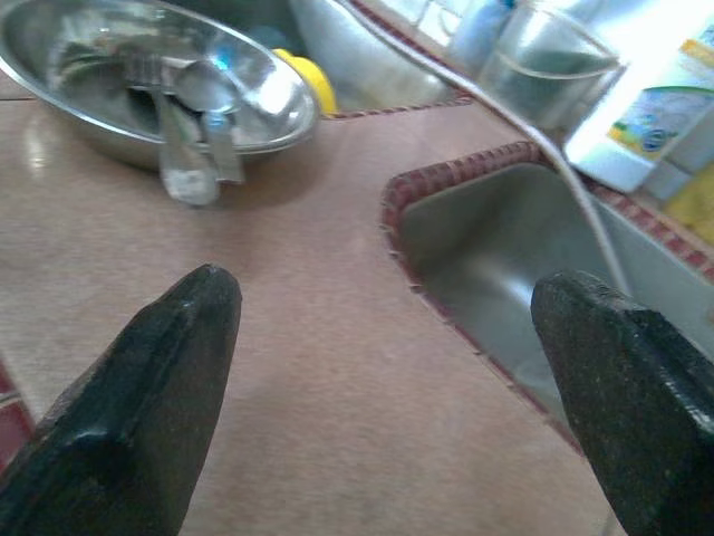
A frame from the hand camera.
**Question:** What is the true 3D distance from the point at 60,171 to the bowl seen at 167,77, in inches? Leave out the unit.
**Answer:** 3.5

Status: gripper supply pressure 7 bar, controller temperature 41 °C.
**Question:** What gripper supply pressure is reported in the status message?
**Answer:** 7 bar

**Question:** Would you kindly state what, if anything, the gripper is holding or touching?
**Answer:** The gripper does not appear to be holding anything.

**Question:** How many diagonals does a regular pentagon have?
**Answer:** A regular pentagon has five diagonals.

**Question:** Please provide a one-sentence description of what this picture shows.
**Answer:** The picture shows a speckled pinkish-brown kitchen counter with a metal bowl containing cutlery, a sink basin bordered by red tiles, and two dark gripper fingers in the foreground.

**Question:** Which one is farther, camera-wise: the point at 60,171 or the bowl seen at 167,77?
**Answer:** bowl seen at 167,77

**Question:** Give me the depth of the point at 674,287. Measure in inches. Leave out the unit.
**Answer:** 16.3

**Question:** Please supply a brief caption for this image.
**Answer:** Gripper above a kitchen counter beside a sink

